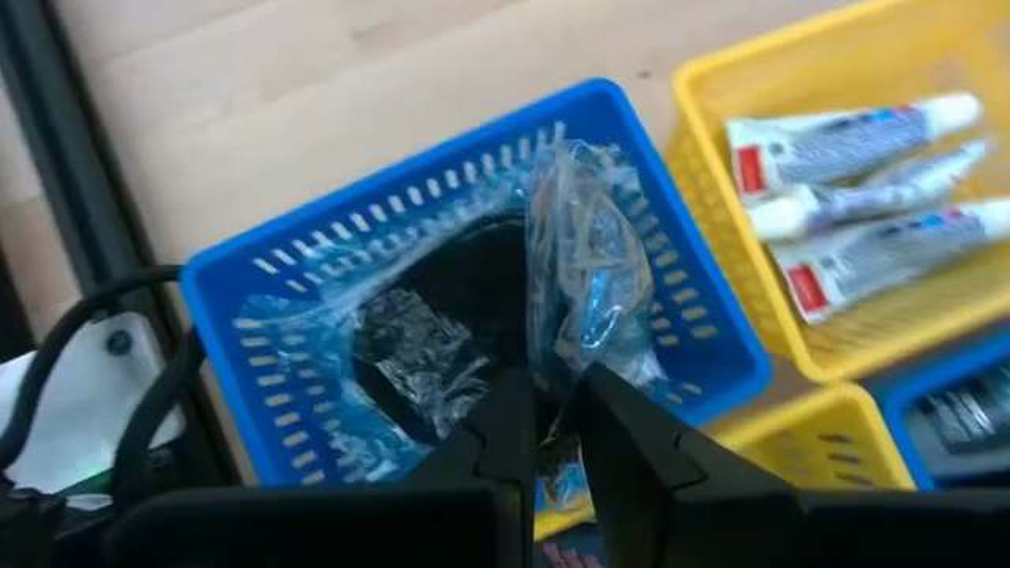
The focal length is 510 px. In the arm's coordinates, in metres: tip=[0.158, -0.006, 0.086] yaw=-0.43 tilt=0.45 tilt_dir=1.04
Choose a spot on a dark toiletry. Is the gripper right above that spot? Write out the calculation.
Dark toiletry: at (458, 322)
Going straight down, the gripper lands at: (522, 361)
Error right in the image ≈ -0.024 m
Error up in the image ≈ 0.014 m
Image right, in the arm's axes = (cos(yaw), sin(yaw)) = (cos(-0.43), sin(-0.43)) = (0.909, -0.417)
Image up, in the arm's axes = (-sin(yaw), cos(yaw)) = (0.417, 0.909)
Move = error right * image right + error up * image up = -0.024 * (0.909, -0.417) + 0.014 * (0.417, 0.909) = (-0.016, 0.023) m
Target = tip + move = (0.158, -0.006) + (-0.016, 0.023) = (0.142, 0.017) m
Distance to move = sqrt((-0.016)^2 + 0.023^2) = 0.028 m
Lined up (within 0.02 m)? 0.028 >= 0.02, so no
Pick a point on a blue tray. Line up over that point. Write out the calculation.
Blue tray: at (278, 292)
Going straight down, the gripper lands at: (522, 361)
Error right in the image ≈ -0.085 m
Error up in the image ≈ 0.024 m
Image right, in the arm's axes = (cos(yaw), sin(yaw)) = (cos(-0.43), sin(-0.43)) = (0.909, -0.417)
Image up, in the arm's axes = (-sin(yaw), cos(yaw)) = (0.417, 0.909)
Move = error right * image right + error up * image up = -0.085 * (0.909, -0.417) + 0.024 * (0.417, 0.909) = (-0.067, 0.057) m
Target = tip + move = (0.158, -0.006) + (-0.067, 0.057) = (0.091, 0.051) m
Distance to move = sqrt((-0.067)^2 + 0.057^2) = 0.088 m
Lined up to begin with (within 0.02 m)? 0.088 >= 0.02, so no
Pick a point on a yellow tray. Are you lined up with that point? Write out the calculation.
Yellow tray: at (947, 46)
Going straight down, the gripper lands at: (522, 361)
Error right in the image ≈ 0.183 m
Error up in the image ≈ 0.133 m
Image right, in the arm's axes = (cos(yaw), sin(yaw)) = (cos(-0.43), sin(-0.43)) = (0.909, -0.417)
Image up, in the arm's axes = (-sin(yaw), cos(yaw)) = (0.417, 0.909)
Move = error right * image right + error up * image up = 0.183 * (0.909, -0.417) + 0.133 * (0.417, 0.909) = (0.222, 0.045) m
Target = tip + move = (0.158, -0.006) + (0.222, 0.045) = (0.380, 0.039) m
Distance to move = sqrt(0.222^2 + 0.045^2) = 0.227 m
Lined up (within 0.02 m)? 0.227 >= 0.02, so no
